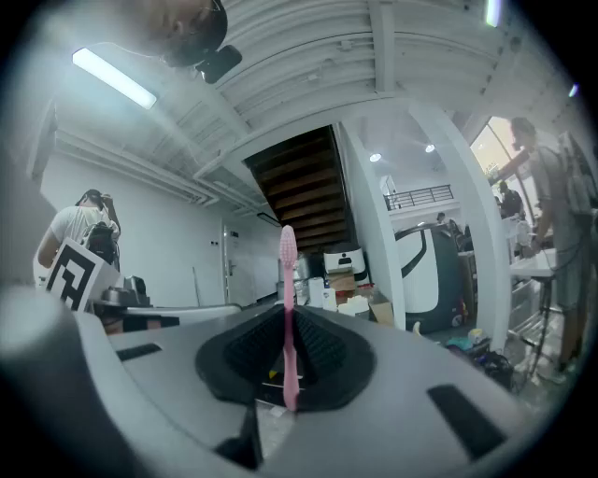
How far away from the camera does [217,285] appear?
2.38 meters

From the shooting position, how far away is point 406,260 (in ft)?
3.60

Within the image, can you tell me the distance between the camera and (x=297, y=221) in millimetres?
2684

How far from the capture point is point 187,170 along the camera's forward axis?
5.903 feet

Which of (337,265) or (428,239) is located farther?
(337,265)

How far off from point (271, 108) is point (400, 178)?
649.5cm

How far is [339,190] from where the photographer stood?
2031 mm

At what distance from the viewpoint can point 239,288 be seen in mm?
2889

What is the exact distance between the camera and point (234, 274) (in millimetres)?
2839

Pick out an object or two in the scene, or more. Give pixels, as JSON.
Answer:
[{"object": "pink plastic toothbrush", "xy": [288, 309]}]

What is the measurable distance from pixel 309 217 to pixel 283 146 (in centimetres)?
132.4

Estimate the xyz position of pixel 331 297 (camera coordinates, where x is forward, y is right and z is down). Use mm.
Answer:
(769, 199, 345)

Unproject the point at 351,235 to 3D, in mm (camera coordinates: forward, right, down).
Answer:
(2622, 1062, -40)

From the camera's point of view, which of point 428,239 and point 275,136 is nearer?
point 428,239

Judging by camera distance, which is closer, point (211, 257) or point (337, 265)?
point (337, 265)

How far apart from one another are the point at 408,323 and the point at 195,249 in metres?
3.02

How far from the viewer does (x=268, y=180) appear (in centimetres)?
202.8

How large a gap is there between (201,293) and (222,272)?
0.61m
